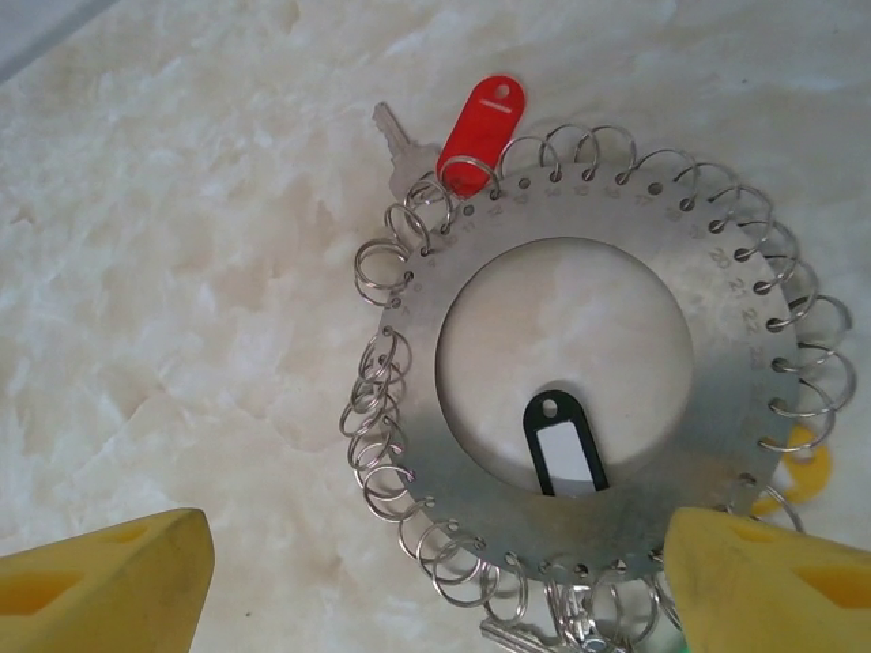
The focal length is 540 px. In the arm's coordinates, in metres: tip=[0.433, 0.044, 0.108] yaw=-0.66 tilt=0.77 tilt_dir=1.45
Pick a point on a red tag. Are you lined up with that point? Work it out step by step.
Red tag: pixel (479, 129)
Where the gripper would land if lowered straight down: (566, 486)
Gap right in the image: about -0.025 m
Gap up in the image: about 0.134 m
Image right, in the arm's axes = (cos(yaw), sin(yaw)) = (cos(-0.66), sin(-0.66)) = (0.790, -0.613)
Image up, in the arm's axes = (-sin(yaw), cos(yaw)) = (0.613, 0.790)
Move = gap right * image right + gap up * image up = -0.025 * (0.790, -0.613) + 0.134 * (0.613, 0.790) = (0.062, 0.121) m
New position = tip + move = (0.433, 0.044) + (0.062, 0.121) = (0.495, 0.165) m
Distance to move = sqrt(0.062^2 + 0.121^2) = 0.136 m
Lined up (within 0.02 m)? 0.136 >= 0.02, so no
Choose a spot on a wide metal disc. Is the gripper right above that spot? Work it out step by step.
Wide metal disc: pixel (449, 450)
Where the gripper would land if lowered straight down: (566, 486)
Gap right in the image: about -0.040 m
Gap up in the image: about 0.012 m
Image right, in the arm's axes = (cos(yaw), sin(yaw)) = (cos(-0.66), sin(-0.66)) = (0.790, -0.613)
Image up, in the arm's axes = (-sin(yaw), cos(yaw)) = (0.613, 0.790)
Move = gap right * image right + gap up * image up = -0.040 * (0.790, -0.613) + 0.012 * (0.613, 0.790) = (-0.024, 0.034) m
New position = tip + move = (0.433, 0.044) + (-0.024, 0.034) = (0.409, 0.078) m
Distance to move = sqrt((-0.024)^2 + 0.034^2) = 0.042 m
Lined up (within 0.02 m)? 0.042 >= 0.02, so no
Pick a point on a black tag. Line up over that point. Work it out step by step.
Black tag: pixel (565, 441)
Where the gripper would land if lowered straight down: (566, 486)
Gap right in the image: about 0.001 m
Gap up in the image: about 0.016 m
Image right, in the arm's axes = (cos(yaw), sin(yaw)) = (cos(-0.66), sin(-0.66)) = (0.790, -0.613)
Image up, in the arm's axes = (-sin(yaw), cos(yaw)) = (0.613, 0.790)
Move = gap right * image right + gap up * image up = 0.001 * (0.790, -0.613) + 0.016 * (0.613, 0.790) = (0.011, 0.012) m
New position = tip + move = (0.433, 0.044) + (0.011, 0.012) = (0.444, 0.056) m
Distance to move = sqrt(0.011^2 + 0.012^2) = 0.016 m
Lined up before the move (within 0.02 m)? 0.016 < 0.02, so yes
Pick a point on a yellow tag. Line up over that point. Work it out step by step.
Yellow tag: pixel (803, 476)
Where the gripper would land if lowered straight down: (566, 486)
Gap right in the image: about 0.068 m
Gap up in the image: about 0.005 m
Image right, in the arm's axes = (cos(yaw), sin(yaw)) = (cos(-0.66), sin(-0.66)) = (0.790, -0.613)
Image up, in the arm's axes = (-sin(yaw), cos(yaw)) = (0.613, 0.790)
Move = gap right * image right + gap up * image up = 0.068 * (0.790, -0.613) + 0.005 * (0.613, 0.790) = (0.057, -0.038) m
New position = tip + move = (0.433, 0.044) + (0.057, -0.038) = (0.490, 0.006) m
Distance to move = sqrt(0.057^2 + (-0.038)^2) = 0.069 m
Lined up before the move (within 0.02 m)? 0.069 >= 0.02, so no
